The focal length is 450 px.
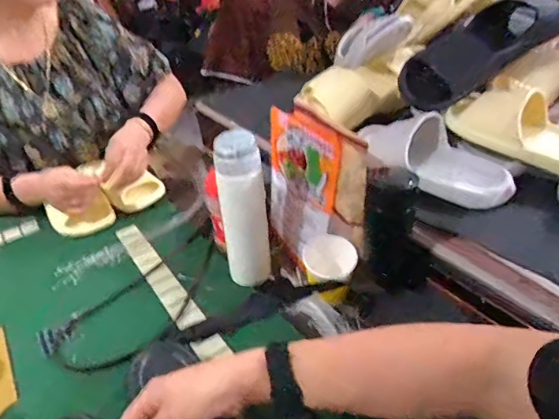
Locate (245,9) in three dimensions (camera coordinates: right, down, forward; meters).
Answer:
(-0.117, -0.697, 1.582)

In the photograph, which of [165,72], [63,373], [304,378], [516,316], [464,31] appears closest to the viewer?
[304,378]

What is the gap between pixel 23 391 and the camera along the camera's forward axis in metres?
0.564

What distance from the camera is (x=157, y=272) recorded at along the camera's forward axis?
0.732 meters

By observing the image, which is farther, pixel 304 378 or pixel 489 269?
pixel 489 269

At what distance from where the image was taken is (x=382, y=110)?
0.867 metres

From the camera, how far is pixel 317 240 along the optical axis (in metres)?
0.618

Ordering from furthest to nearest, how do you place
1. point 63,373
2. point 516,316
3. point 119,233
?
point 119,233 > point 63,373 > point 516,316

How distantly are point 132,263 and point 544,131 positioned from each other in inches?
26.77

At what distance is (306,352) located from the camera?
42.6 centimetres

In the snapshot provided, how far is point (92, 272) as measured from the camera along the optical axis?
75.4cm

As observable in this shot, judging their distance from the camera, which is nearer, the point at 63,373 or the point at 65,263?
the point at 63,373

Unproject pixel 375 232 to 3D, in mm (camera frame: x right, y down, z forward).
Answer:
(126, 30, 585)

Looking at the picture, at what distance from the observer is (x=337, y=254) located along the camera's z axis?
612 mm

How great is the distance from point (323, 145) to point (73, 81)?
626 millimetres

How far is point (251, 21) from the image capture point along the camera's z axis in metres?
1.579

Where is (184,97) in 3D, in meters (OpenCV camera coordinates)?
(-0.226, -0.268, 1.087)

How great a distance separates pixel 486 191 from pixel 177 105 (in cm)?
74.1

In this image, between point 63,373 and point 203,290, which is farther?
point 203,290

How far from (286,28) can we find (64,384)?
4.055ft

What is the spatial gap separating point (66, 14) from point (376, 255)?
0.808 meters

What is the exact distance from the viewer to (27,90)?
0.927 meters

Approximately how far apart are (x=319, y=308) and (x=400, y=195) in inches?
7.42
